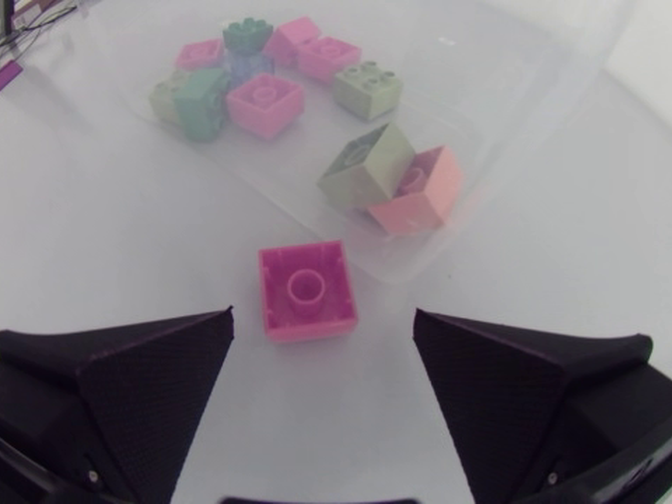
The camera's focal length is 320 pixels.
Prompt: What's the range from the camera to the spot at pixel [284, 371]? Give it in inches. Leave out the unit.
Response: 4.6

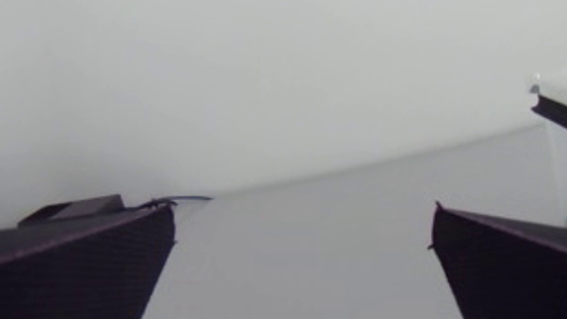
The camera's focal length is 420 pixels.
Prompt: What's the range from the camera to the spot at pixel [68, 253]? Give it in inches. Leave out the unit.
Response: 2.5

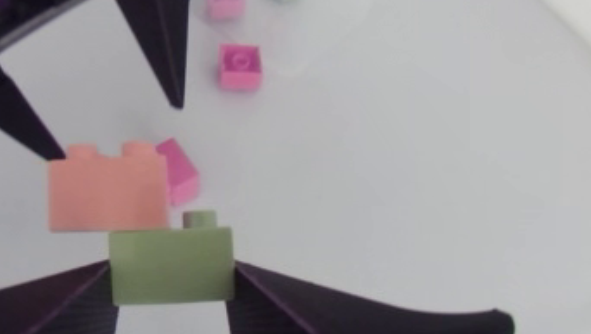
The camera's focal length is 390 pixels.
Prompt: What's the range from the camera to the spot at pixel [154, 184]? Give it in inches. Leave out the unit.
Response: 3.8

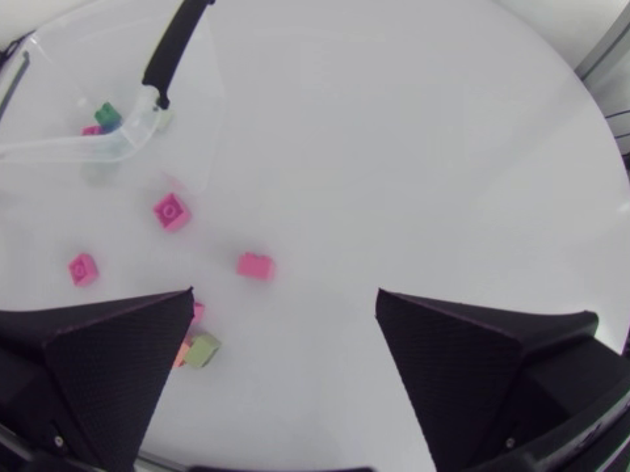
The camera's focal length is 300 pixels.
Prompt: What's the range from the camera to the spot at pixel [520, 302]? Give it in inches. Leave out the unit.
Response: 11.6

